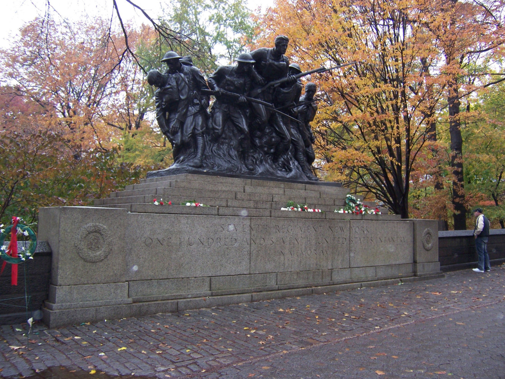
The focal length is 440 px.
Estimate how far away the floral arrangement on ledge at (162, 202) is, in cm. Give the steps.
Opposite edges: (153, 201), (172, 202)
Real span ≈ 33.4 cm
Span in pixels = √((172 - 153)² + (202 - 201)²) = 19 px
Depth = focal length · real span / span in pixels = 440 · 33.4 / 19 = 773.5 cm
